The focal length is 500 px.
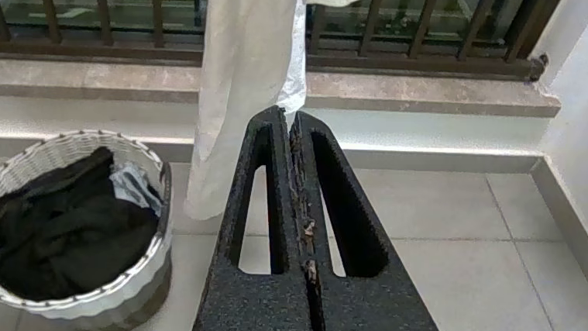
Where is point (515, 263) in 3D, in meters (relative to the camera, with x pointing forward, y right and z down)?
(1.327, 0.554, 0.246)

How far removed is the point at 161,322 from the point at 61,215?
37.7 cm

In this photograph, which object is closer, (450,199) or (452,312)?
(452,312)

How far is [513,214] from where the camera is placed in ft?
4.70

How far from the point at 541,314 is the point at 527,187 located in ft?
1.30

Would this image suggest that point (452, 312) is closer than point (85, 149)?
No

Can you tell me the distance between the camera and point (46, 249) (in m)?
0.82

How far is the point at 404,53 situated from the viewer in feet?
4.36

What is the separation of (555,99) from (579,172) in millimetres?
197

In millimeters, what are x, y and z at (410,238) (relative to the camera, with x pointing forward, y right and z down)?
(1336, 297, 188)

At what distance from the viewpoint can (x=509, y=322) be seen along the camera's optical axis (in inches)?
47.96

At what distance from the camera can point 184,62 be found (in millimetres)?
1229

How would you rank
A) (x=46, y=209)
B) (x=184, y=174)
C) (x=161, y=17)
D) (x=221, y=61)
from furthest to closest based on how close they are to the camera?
(x=184, y=174) > (x=161, y=17) > (x=46, y=209) > (x=221, y=61)

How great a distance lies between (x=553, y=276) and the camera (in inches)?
51.91

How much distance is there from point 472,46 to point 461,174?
0.37 meters

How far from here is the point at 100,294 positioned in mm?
774

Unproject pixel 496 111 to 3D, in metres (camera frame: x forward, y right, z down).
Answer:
(1.318, 0.512, -0.139)

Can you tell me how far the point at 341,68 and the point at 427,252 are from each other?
0.52 meters

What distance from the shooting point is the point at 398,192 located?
1435 mm

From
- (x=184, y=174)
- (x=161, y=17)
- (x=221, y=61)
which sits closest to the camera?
(x=221, y=61)

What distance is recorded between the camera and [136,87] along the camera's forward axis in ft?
3.86

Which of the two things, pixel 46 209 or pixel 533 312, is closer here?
pixel 46 209

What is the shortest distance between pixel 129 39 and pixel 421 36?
73.9 centimetres
